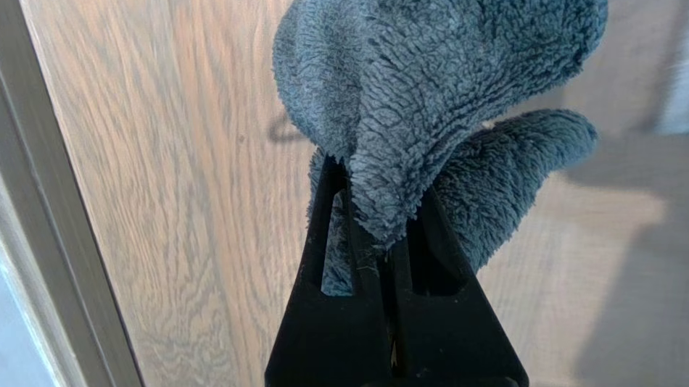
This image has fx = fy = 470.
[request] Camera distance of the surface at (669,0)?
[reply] ~8.5 in
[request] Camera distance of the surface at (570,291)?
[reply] ~12.5 in
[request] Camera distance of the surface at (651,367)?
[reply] ~13.1 in
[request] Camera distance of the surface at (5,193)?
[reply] ~13.0 in
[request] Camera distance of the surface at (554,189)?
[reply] ~11.2 in
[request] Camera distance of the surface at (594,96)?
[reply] ~9.8 in
